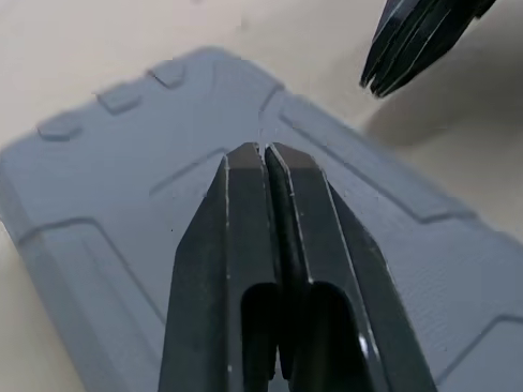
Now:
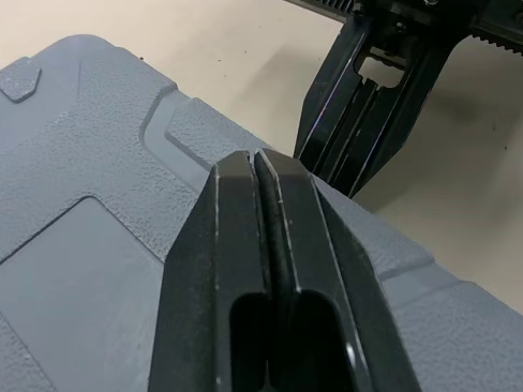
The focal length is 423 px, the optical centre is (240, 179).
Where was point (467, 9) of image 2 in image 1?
moved
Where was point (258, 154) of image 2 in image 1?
on the gripper
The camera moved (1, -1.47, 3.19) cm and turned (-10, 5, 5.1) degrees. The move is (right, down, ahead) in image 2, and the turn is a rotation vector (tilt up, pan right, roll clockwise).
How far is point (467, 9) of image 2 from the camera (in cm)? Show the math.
Same point in image 1: it moved, so can't triangulate
Depth by eye ≈ 12.0 cm
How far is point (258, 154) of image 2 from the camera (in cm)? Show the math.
Same point in image 1: it moves with the camera, so can't triangulate
Depth by eye ≈ 9.3 cm
